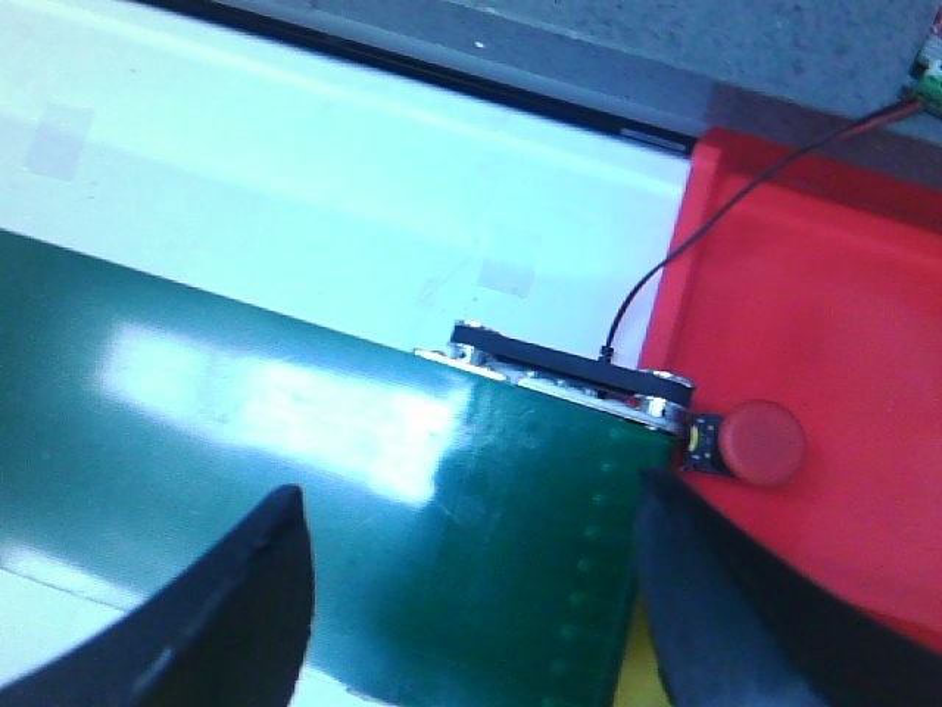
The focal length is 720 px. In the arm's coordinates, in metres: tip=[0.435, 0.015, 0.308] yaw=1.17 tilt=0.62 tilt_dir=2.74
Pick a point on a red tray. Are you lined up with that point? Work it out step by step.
Red tray: pixel (805, 305)
Spot straight below the gripper: (483, 532)
Error right in the picture ≈ 0.185 m
Error up in the picture ≈ 0.121 m
Picture right, in the arm's axes = (cos(yaw), sin(yaw)) = (cos(1.17), sin(1.17)) = (0.390, 0.921)
Picture up, in the arm's axes = (-sin(yaw), cos(yaw)) = (-0.921, 0.390)
Move = error right * picture right + error up * picture up = 0.185 * (0.390, 0.921) + 0.121 * (-0.921, 0.390) = (-0.039, 0.218) m
Goal = tip + move = (0.435, 0.015) + (-0.039, 0.218) = (0.396, 0.233) m
Distance to move = sqrt((-0.039)^2 + 0.218^2) = 0.221 m
Lined up (within 0.02 m)? 0.221 >= 0.02, so no
